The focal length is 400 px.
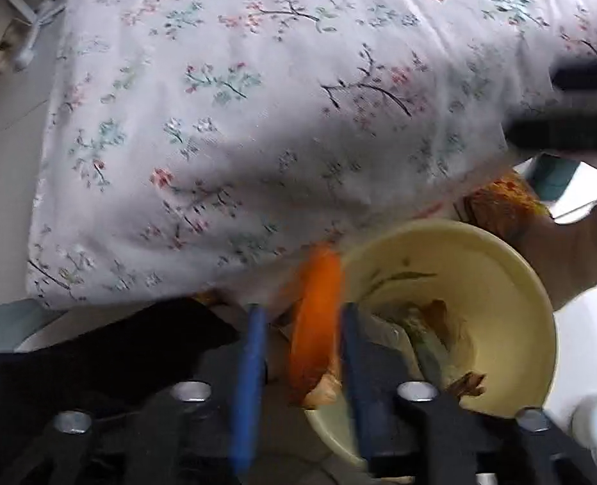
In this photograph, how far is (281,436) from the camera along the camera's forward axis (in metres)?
0.523

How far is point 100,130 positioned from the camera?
206 millimetres

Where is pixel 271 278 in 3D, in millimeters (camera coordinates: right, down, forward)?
(-23, 32, 348)

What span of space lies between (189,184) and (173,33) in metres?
0.119

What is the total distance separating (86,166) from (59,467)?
184 millimetres

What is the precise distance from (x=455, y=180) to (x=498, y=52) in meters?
0.106

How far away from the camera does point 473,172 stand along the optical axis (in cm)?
26.1

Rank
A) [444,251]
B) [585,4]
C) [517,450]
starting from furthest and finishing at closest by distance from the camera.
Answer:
[444,251], [585,4], [517,450]

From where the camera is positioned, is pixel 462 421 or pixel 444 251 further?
pixel 444 251

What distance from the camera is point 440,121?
7.83 inches

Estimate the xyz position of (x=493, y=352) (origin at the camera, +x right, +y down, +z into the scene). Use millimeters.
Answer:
(245, 142, 442)

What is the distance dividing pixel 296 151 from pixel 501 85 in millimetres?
124

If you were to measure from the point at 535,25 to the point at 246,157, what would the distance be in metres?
0.178

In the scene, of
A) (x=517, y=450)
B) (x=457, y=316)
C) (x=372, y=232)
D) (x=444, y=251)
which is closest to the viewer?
(x=517, y=450)

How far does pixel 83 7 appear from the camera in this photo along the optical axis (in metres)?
0.282

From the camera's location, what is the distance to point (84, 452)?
0.192 ft

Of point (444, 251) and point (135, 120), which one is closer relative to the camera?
point (135, 120)

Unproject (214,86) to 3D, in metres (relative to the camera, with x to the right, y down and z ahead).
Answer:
(-0.045, -0.083, 0.196)

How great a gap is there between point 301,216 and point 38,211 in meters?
0.171

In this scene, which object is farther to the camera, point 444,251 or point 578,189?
point 578,189

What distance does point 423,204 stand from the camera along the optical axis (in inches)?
11.21

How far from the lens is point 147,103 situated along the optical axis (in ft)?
0.671

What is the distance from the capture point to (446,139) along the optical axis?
0.703 feet
